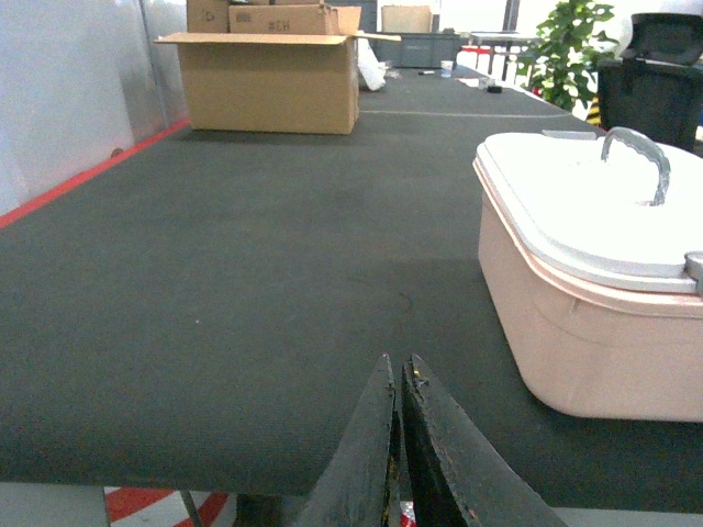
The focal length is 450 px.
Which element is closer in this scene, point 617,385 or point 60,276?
point 617,385

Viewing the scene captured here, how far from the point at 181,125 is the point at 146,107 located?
13.4 cm

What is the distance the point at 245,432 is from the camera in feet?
1.22

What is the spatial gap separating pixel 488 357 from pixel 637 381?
0.453ft

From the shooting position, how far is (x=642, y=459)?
0.35 metres

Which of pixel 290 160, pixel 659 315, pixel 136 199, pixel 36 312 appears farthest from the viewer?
pixel 290 160

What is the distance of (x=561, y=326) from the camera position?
0.32 m

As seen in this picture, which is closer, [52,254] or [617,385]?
[617,385]

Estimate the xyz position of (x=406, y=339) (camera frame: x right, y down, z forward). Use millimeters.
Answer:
(46, 68, 466)

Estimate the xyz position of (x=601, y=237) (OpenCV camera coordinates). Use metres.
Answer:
(0.164, -0.026, 0.305)

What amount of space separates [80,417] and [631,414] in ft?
1.50

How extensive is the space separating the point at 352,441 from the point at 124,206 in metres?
0.82

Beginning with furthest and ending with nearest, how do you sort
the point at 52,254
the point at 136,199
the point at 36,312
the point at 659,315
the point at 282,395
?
the point at 136,199
the point at 52,254
the point at 36,312
the point at 282,395
the point at 659,315

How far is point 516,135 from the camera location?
523 mm

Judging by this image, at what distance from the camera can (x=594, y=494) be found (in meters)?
0.34

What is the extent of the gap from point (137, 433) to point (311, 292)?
238 mm

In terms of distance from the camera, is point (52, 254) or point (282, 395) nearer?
point (282, 395)

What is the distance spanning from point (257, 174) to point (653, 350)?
2.623ft

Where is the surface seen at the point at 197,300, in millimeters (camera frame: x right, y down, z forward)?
(-195, 30, 525)

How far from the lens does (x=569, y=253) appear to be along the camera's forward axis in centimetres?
29.8

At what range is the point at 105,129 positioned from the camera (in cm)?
102.3

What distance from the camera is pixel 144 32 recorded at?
1.17 m

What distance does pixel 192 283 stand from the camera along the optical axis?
0.56m
